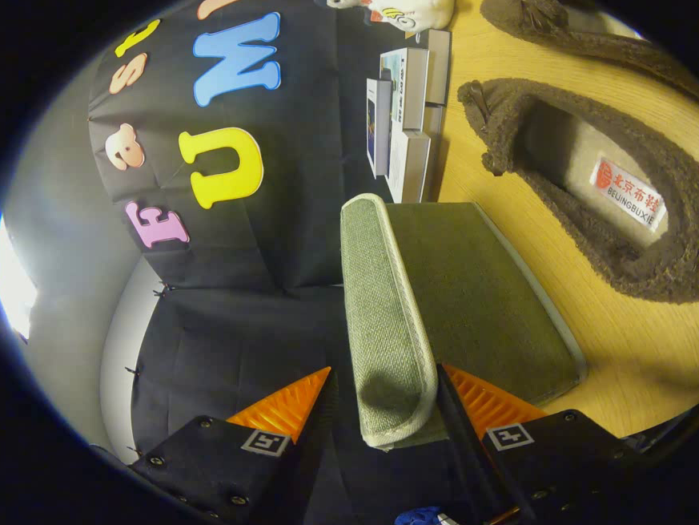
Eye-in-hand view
Q1. Depth comparison between the point at <164, 267> and the storage box @ <481, 304>: which is farther?
A1. The point at <164, 267> lies farther out.

Q2. Is the point at <327, 139> less than 200 centimeters from the camera?
A2. Yes

Q3. How far is it from the storage box @ <481, 304> over to the point at <243, 250>? Roughly is fine.
A3. It comes to 102 centimeters.

Q4. Is the separation between the point at <285, 94> and the camera under 40 centimeters?
A4. No

Q5. Next, the distance between the point at <327, 139> and the point at <400, 412>. Roughly is fine.
A5. Best guess: 81 centimeters.

Q6. Which is further off, the point at <243, 250> or the point at <400, 412>?
A6. The point at <243, 250> is the more distant one.

Q7. Find the distance between the point at <285, 94> and the point at <233, 103>. Roughly is fine.
A7. Looks like 17 centimeters.

Q8. Straight-line distance, the point at <461, 411> to the point at <164, 267>? Roughly is fine.
A8. That's roughly 144 centimeters.

